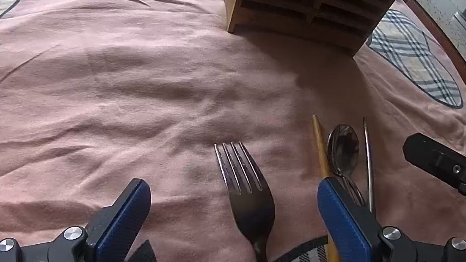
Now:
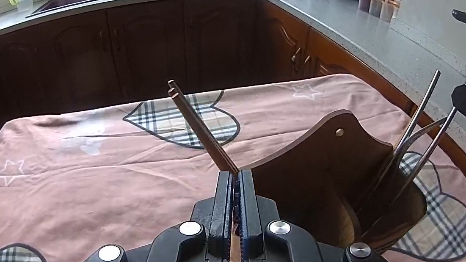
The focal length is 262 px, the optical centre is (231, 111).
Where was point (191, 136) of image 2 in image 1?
out of view
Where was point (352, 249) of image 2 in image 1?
on the gripper
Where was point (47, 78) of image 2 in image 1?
out of view
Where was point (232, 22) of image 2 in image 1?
out of view
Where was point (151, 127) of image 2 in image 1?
out of view
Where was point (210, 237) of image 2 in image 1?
on the gripper
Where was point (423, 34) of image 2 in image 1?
out of view
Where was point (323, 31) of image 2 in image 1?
out of view
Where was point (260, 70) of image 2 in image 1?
out of view
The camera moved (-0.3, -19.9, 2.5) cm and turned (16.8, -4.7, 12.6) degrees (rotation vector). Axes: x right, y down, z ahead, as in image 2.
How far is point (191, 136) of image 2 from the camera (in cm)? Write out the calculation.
Same point in image 1: out of view, so can't triangulate
Depth by eye ≈ 40.2 cm
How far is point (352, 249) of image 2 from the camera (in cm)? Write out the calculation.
Same point in image 1: it moves with the camera, so can't triangulate
Depth by eye ≈ 6.3 cm
